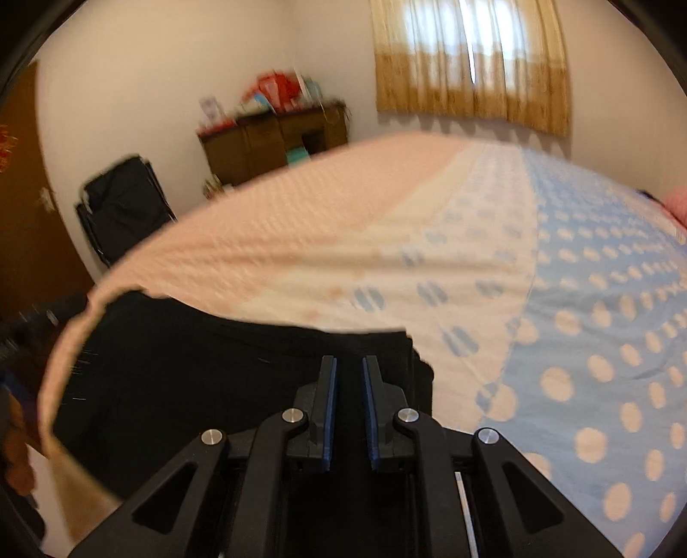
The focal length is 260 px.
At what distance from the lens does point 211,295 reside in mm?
234

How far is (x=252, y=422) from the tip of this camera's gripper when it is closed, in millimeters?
64

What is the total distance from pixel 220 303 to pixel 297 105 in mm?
1981

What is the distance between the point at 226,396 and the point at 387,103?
226.3 centimetres

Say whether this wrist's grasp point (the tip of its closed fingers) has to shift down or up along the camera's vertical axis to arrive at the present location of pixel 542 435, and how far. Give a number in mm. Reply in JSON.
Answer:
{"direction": "down", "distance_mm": 50}

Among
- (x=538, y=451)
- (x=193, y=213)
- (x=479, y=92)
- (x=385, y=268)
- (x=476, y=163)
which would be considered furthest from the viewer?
(x=479, y=92)

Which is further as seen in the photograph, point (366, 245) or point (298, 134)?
point (298, 134)

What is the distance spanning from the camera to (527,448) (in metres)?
0.107

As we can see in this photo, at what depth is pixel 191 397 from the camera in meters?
0.141

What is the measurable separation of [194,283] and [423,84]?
209.5 cm

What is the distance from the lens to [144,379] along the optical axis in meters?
0.145

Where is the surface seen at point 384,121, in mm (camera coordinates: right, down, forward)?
(327, -1455, 1865)

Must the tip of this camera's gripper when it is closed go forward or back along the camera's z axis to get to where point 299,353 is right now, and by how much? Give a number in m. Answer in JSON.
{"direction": "forward", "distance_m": 0.033}

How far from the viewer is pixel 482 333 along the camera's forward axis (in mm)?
178

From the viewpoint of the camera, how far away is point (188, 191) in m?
1.564

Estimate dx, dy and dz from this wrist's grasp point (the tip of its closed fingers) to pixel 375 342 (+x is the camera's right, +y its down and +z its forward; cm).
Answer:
(1.7, -0.6, 3.4)

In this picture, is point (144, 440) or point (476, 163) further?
point (476, 163)

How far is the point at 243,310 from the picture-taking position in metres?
0.217

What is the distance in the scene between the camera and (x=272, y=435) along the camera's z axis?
0.217ft

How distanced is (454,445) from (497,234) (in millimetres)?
291

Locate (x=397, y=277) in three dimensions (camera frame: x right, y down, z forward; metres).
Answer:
(0.047, -0.015, 0.236)

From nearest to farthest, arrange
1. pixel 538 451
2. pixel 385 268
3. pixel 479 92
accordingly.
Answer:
pixel 538 451 → pixel 385 268 → pixel 479 92

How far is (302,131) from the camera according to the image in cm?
163.1

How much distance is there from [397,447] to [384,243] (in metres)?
0.238

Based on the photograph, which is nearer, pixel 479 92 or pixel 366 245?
pixel 366 245

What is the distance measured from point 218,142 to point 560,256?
193.1 cm

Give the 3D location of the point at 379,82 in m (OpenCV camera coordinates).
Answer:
(0.270, -1.702, 1.599)
